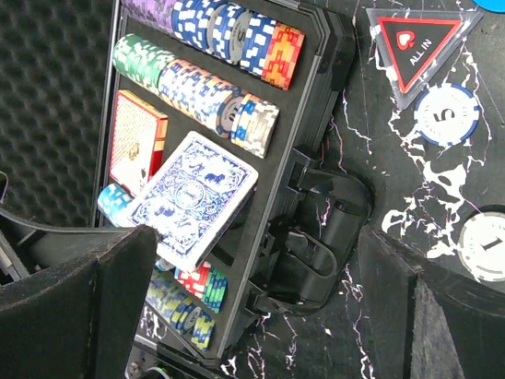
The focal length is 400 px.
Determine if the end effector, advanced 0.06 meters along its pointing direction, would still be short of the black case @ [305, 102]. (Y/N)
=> Y
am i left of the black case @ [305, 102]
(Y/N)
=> Y
